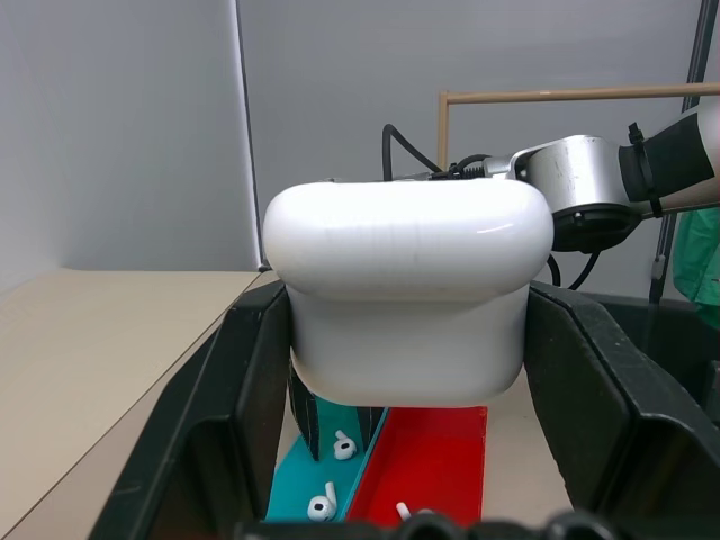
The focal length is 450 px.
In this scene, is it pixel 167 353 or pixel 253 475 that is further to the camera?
pixel 167 353

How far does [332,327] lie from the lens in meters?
0.091

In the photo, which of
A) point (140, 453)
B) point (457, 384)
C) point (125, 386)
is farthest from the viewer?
point (125, 386)

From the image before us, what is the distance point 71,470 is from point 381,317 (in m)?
0.340

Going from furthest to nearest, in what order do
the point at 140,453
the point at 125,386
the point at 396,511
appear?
the point at 125,386, the point at 396,511, the point at 140,453

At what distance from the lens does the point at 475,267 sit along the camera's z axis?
0.078m

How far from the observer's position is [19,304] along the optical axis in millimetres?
634

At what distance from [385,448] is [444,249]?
27.1cm

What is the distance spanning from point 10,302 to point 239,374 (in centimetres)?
76.5

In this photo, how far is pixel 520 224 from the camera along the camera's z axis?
0.251 feet

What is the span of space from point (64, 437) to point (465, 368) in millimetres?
385

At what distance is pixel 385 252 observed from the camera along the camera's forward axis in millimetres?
78

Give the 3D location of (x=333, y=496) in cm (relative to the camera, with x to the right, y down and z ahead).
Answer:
(-1.7, 14.4, 28.1)

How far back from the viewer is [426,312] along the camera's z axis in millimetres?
89

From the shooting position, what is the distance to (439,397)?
9.6 cm

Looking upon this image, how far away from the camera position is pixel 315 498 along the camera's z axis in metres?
0.278

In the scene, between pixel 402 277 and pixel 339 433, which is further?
pixel 339 433

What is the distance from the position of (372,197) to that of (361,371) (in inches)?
1.48

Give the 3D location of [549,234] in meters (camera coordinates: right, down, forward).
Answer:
(0.034, -0.007, 0.079)

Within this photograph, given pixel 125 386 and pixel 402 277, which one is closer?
pixel 402 277

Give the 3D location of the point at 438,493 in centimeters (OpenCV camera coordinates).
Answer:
(5.1, 14.5, 28.7)

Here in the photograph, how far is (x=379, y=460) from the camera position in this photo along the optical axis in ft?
0.994

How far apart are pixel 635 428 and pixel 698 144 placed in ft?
0.968
